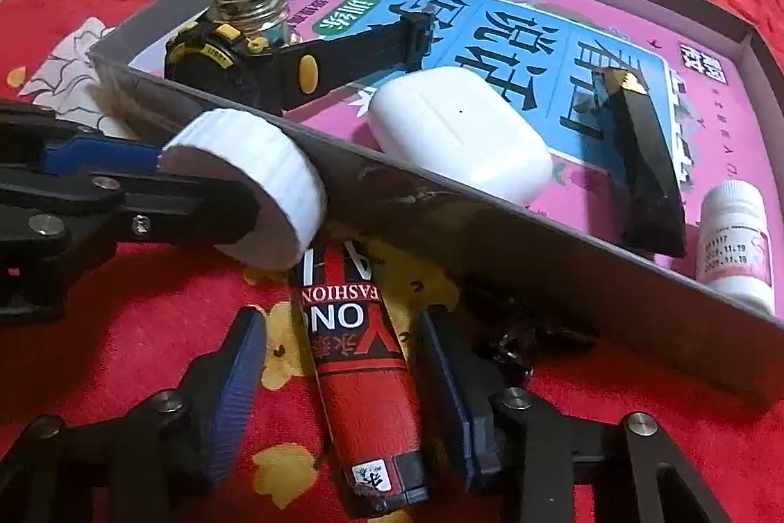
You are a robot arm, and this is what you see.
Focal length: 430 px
What width must the gripper clear to close on the red lighter? Answer: Maybe 0.9 in.
How far away from the viewer does the red lighter sit? Answer: 4.0 in or so.
How far does the camera sit from the small black clip? Answer: Somewhere near 4.0 in.
Measure the straight-line distance from the red lighter at (367,356) to the small black clip at (521,336). Answer: Around 1.6 in, point to point.
